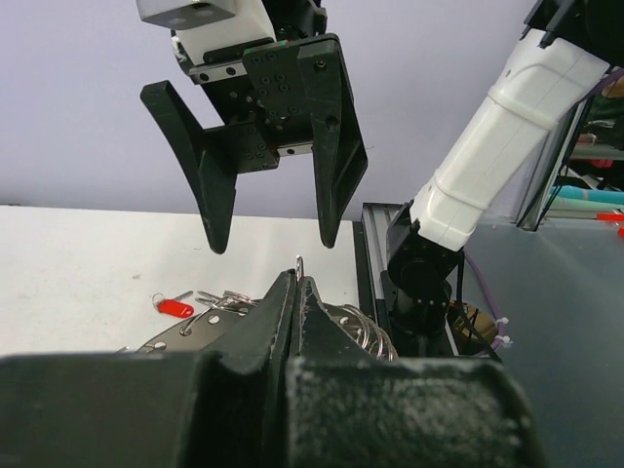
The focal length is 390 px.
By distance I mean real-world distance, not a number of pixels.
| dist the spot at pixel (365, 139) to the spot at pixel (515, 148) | 36 cm |
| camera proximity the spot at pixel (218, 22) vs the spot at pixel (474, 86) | the spot at pixel (218, 22) |
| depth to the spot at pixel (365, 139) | 66 cm |
